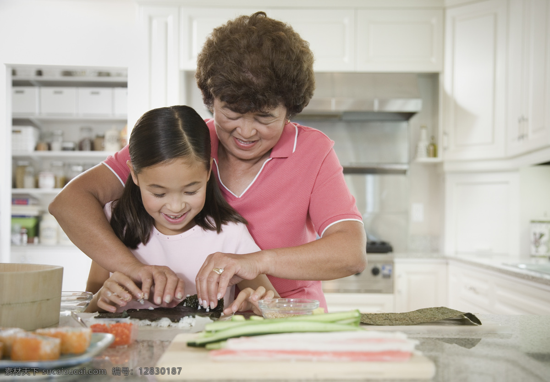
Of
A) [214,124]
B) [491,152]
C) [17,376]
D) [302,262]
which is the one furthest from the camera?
[491,152]

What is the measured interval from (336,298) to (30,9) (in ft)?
9.94

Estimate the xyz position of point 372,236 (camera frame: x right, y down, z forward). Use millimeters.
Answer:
(781, 364, 3590)

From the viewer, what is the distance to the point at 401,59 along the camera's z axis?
3.29 m

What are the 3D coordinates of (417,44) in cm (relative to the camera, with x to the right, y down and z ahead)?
(104, -107, 328)

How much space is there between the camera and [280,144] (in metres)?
1.37

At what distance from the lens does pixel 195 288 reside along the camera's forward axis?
4.03 feet

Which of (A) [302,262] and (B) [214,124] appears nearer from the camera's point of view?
(A) [302,262]

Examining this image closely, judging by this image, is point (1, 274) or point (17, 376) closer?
point (17, 376)

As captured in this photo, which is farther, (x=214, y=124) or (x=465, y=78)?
(x=465, y=78)

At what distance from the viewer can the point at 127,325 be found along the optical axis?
68cm

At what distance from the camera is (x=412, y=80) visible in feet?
10.8

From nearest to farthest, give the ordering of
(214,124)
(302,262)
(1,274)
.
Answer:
(1,274), (302,262), (214,124)

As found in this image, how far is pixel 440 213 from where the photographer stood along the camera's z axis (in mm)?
3621

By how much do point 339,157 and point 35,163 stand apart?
10.0 feet

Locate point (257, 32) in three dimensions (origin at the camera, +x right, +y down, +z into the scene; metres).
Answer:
(-0.04, -0.40, 1.14)

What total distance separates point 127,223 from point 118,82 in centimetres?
367

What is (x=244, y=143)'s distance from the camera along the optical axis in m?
1.23

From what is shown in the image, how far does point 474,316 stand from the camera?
86cm

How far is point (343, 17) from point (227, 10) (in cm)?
85

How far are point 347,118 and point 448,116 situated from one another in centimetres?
73

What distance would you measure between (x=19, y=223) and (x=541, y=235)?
4.23 metres

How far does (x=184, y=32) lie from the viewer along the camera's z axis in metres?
3.26
